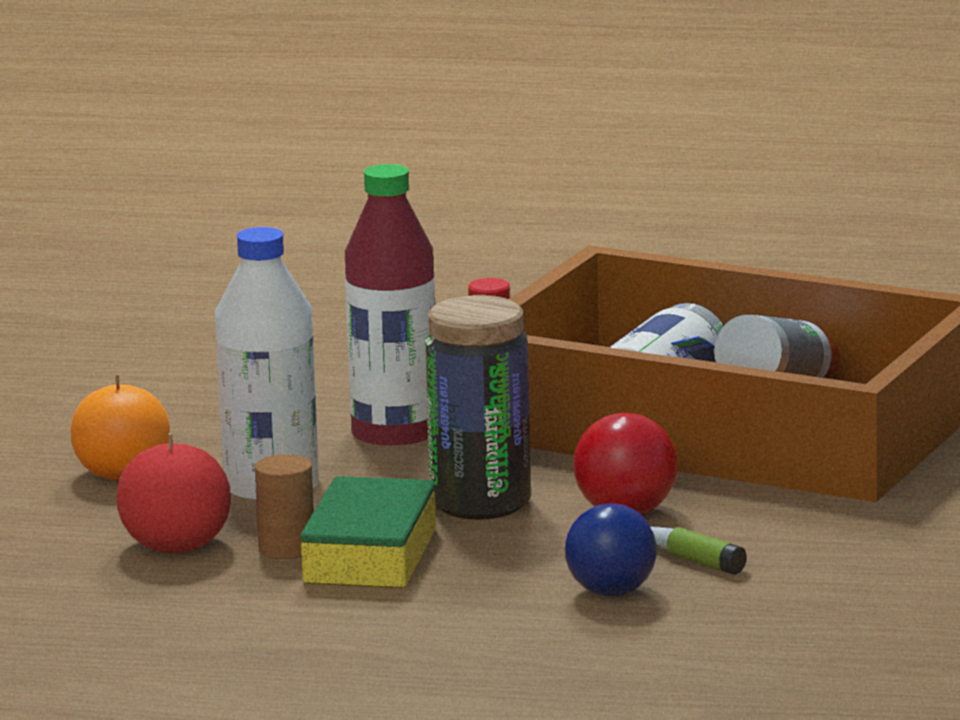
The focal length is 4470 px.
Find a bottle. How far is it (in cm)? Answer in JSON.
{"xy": [388, 313], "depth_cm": 296.7}
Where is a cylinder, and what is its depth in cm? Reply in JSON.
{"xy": [283, 504], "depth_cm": 280.2}
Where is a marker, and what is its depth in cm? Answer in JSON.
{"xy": [702, 549], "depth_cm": 277.7}
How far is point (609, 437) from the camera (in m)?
2.84
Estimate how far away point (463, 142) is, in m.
3.65
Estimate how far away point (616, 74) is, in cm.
382.3
